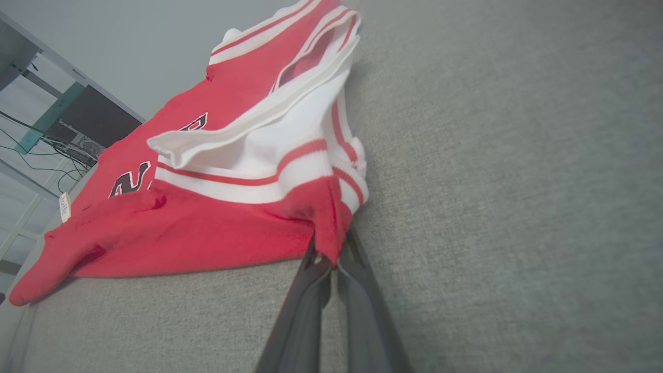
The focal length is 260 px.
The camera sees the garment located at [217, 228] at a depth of 14.1 cm.
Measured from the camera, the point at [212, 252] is 13.4 cm away.
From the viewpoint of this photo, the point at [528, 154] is 8.7 cm away.
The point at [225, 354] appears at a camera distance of 11.1 cm.
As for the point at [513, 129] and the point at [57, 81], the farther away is the point at [57, 81].
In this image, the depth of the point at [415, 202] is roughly 9.8 cm.
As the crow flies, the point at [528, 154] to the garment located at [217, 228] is 14.5 cm.
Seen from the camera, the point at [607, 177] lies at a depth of 7.3 cm.
